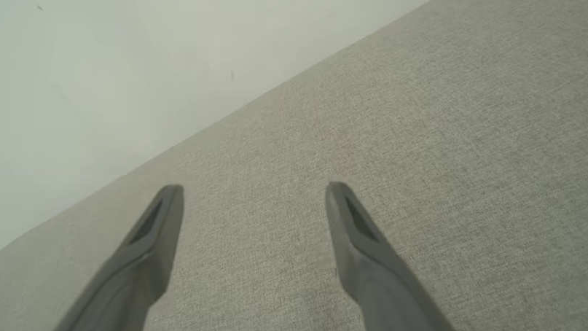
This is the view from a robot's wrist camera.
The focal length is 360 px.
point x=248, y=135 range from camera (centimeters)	36.0
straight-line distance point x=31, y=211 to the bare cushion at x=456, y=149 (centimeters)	85.1
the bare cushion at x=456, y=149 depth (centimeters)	21.6
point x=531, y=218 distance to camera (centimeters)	16.9
